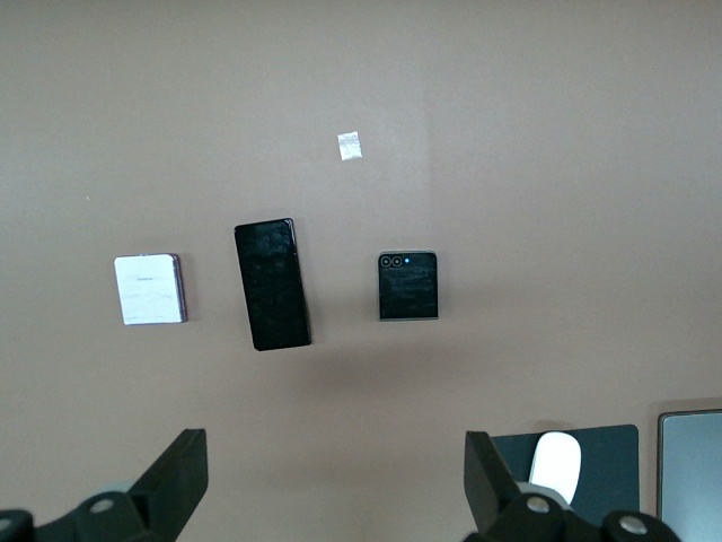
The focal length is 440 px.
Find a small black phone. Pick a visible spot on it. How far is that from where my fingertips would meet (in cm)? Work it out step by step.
Where the fingertips would meet: pixel (337, 441), depth ~ 16.4 cm
Small black phone: pixel (264, 243), depth ~ 52.3 cm
Forward = object depth - fingertip depth = 52.3 - 16.4 = 35.9 cm
Right of the fingertips ~ -10.9 cm
Down from the fingertips ~ -10.1 cm
Distance = sqrt(forward**2 + right**2 + down**2) = sqrt(35.9**2 + (-10.9)**2 + (-10.1)**2) = 38.9 cm
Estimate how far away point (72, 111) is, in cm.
50.9
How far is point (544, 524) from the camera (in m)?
0.097
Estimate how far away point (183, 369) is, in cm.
55.8
